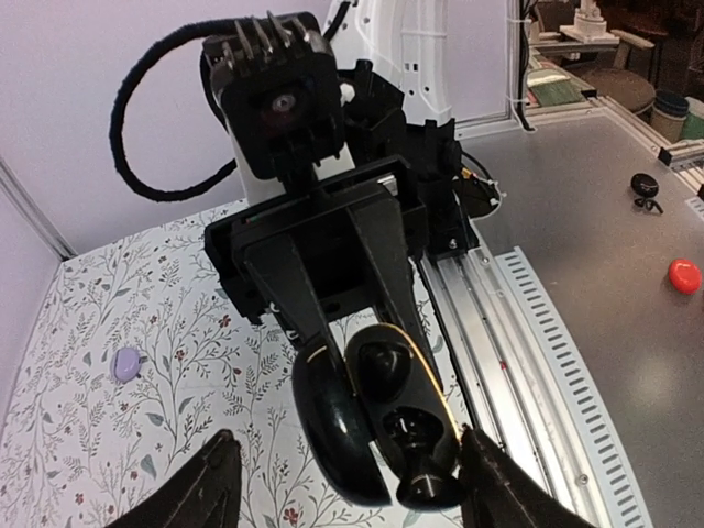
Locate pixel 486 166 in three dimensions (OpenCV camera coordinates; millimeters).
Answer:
(223, -150, 567)

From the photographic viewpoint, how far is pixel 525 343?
0.358 m

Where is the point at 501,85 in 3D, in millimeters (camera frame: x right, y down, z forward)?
(287, -327, 616)

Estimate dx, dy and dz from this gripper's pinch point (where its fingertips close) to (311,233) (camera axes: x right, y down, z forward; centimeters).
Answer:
(-1.5, -6.2, 5.7)

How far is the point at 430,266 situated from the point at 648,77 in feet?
7.909

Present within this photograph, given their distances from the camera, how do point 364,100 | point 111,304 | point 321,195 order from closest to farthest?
1. point 321,195
2. point 364,100
3. point 111,304

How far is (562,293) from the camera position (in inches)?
15.27

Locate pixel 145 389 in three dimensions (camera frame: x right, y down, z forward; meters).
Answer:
(-0.259, 0.167, 0.413)

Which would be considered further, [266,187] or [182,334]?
[182,334]

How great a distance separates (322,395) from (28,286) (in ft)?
2.653

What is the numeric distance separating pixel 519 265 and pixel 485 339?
0.372 feet

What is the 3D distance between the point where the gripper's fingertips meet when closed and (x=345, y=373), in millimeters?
23

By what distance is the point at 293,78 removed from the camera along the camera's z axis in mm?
94

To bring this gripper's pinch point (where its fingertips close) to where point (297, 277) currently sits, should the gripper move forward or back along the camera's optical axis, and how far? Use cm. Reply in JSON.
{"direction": "forward", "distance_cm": 4.0}

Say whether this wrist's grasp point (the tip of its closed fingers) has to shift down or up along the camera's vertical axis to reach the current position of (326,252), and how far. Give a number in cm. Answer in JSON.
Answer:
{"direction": "up", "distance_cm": 5.5}

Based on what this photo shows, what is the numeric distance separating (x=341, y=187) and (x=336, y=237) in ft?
0.078

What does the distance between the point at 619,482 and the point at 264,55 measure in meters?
0.400

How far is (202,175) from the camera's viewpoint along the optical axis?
66.3 cm

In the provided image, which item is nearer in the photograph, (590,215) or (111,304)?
(590,215)

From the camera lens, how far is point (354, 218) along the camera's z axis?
14.3cm

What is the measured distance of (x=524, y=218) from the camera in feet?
1.563

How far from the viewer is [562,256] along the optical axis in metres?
0.420

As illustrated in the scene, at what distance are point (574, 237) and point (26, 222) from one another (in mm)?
1009

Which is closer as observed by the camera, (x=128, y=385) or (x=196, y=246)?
(x=128, y=385)

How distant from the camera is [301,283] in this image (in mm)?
133

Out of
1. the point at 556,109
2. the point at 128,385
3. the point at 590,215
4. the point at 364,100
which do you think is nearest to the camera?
the point at 364,100

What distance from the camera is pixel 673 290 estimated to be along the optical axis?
34.4cm
